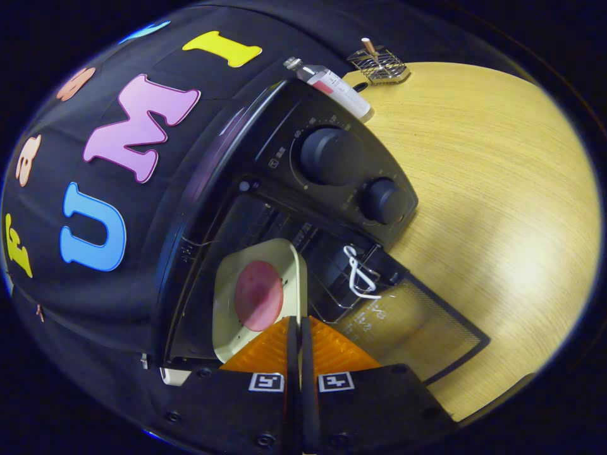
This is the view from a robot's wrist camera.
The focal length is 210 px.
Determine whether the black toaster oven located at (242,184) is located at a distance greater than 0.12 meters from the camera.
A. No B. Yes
A
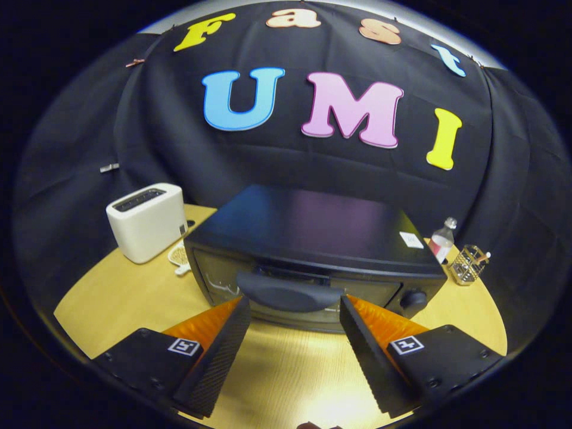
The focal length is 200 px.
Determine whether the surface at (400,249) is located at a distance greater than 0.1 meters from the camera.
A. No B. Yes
B
